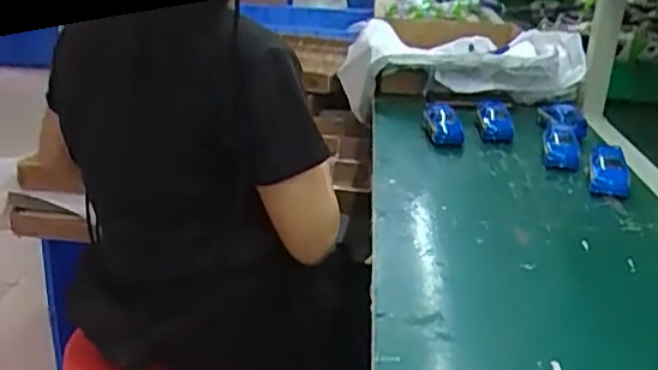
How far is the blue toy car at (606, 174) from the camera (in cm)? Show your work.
Edges: (609, 144), (609, 196)
True span ≈ 7.2 cm
Span in the image = 196 - 144 = 52 px
Focal length ≈ 700 px
Distance = focal length · true span / span in the image = 700 · 7.2 / 52 = 96.9 cm
